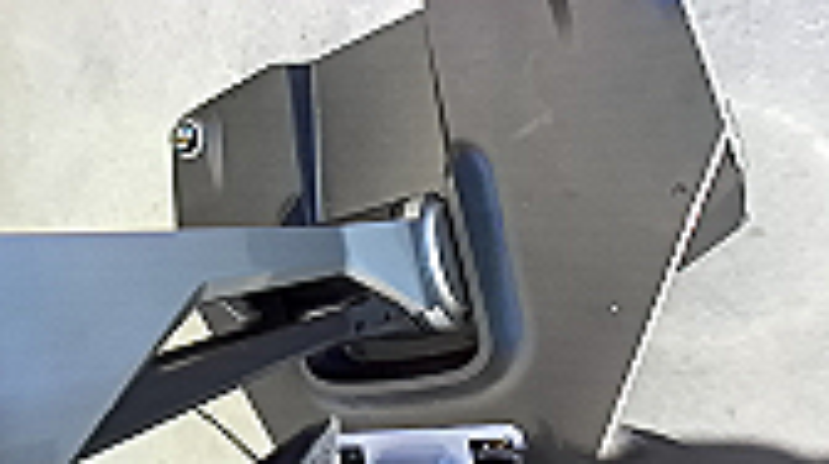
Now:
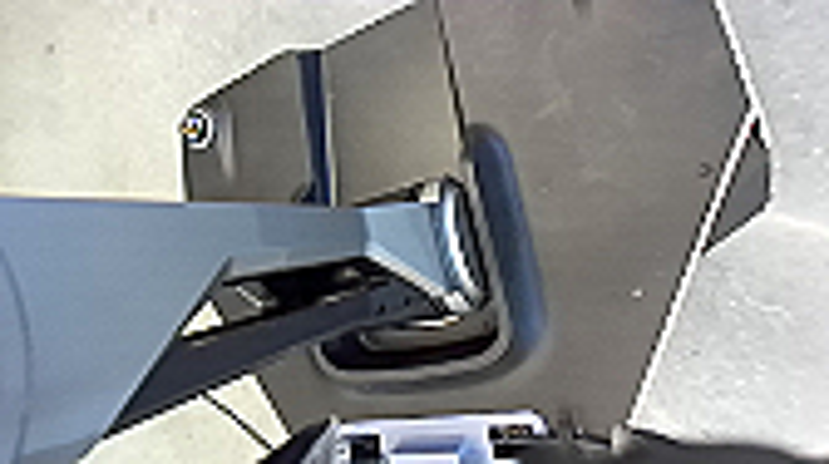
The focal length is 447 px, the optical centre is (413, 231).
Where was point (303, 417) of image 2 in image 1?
[288, 427]
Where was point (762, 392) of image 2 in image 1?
[744, 405]
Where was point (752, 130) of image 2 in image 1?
[726, 149]
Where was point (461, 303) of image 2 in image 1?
[441, 318]
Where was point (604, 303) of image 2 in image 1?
[582, 319]
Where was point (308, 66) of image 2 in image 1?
[298, 80]
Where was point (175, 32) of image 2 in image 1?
[169, 41]
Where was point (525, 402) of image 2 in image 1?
[506, 416]
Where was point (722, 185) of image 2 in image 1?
[698, 204]
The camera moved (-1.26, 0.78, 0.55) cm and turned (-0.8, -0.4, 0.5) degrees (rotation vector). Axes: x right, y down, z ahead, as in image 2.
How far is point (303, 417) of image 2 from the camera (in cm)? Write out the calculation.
In image 1: (288, 427)
Lens distortion: small
With the camera's turn undone = (288, 427) rotated by (0.8, 0.4, -0.5) degrees = (294, 420)
Disparity in x = 294 - 303 = -9 px, too small to triangulate
Estimated depth ≈ 50.8 cm
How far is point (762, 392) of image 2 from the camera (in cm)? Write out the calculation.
In image 1: (744, 405)
Lens distortion: small
With the camera's turn undone = (744, 405) rotated by (0.8, 0.4, -0.5) degrees = (749, 396)
Disparity in x = 749 - 762 = -13 px
Pixels from centre = 749 - 413 = 336 px
Depth = (focal length × move right - pixels from centre × move ahead) / disparity = (447 × (-1.26) - 336 × 0.55) / (-13) = (-563.22 - 184.8) / (-13) = -748.02 / (-13) = 57.5 cm
